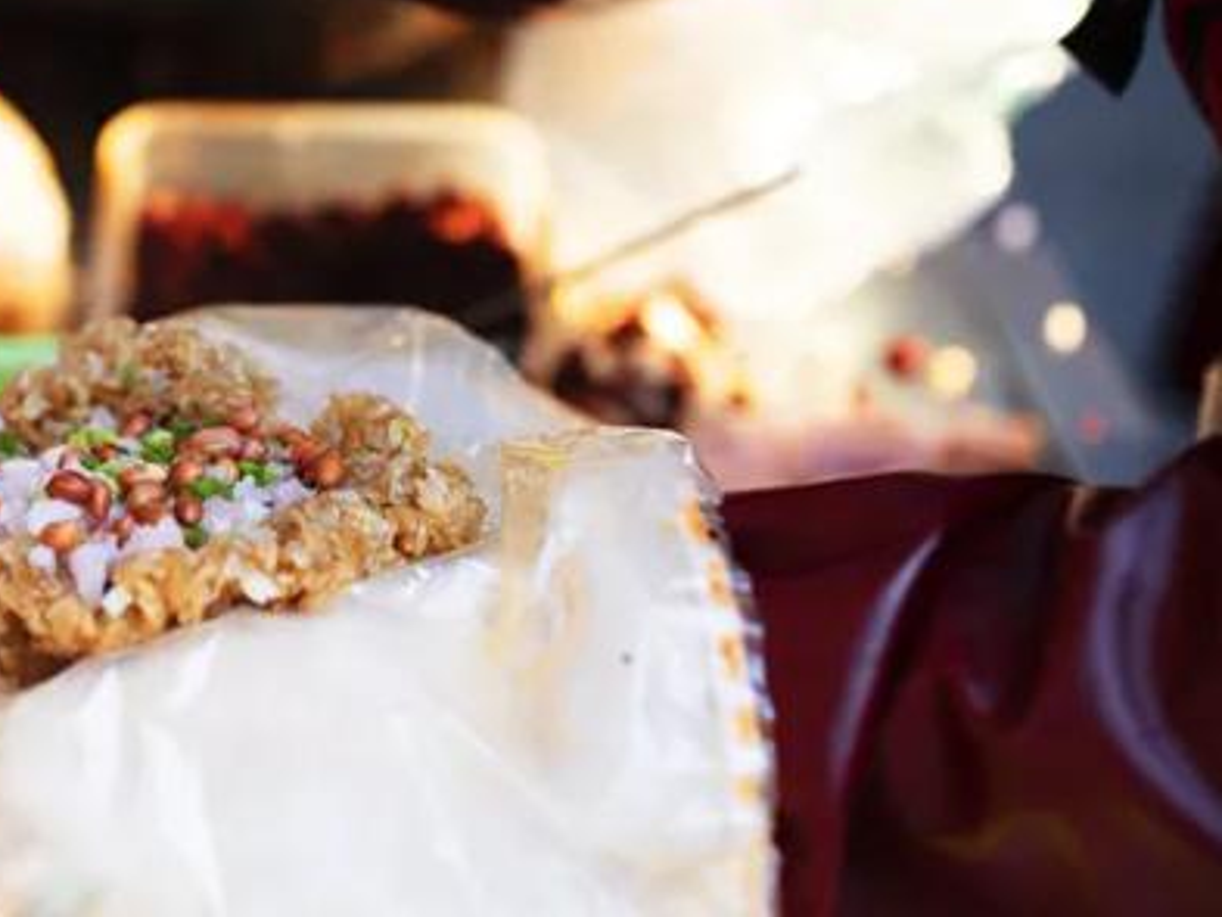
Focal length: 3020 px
What is the depth value of point (352, 184)? Tell me briefly. Answer: Relative to the camera, point (352, 184) sits at a depth of 42 inches.
what is distance of the plastic food container seen at (318, 206) to the camera
Tell me briefly. Answer: In camera coordinates, the plastic food container seen at (318, 206) has a depth of 42 inches.
point (869, 676) vs point (499, 253), which is further away
Tell me briefly. Answer: Of the pair point (869, 676) and point (499, 253), the one farther out is point (499, 253).
For this image, determine the depth of point (384, 648). Tell me briefly. Answer: The z-distance from the camera to point (384, 648) is 23 inches.
Give an estimate of the distance between the plastic food container seen at (318, 206) and point (869, 676). Tell me briefly. Answer: The Euclidean distance from the plastic food container seen at (318, 206) to point (869, 676) measures 20 inches.
distance from point (499, 253) to point (384, 648)? Tell me briefly. Answer: Measured in 3D, the distance from point (499, 253) to point (384, 648) is 18 inches.
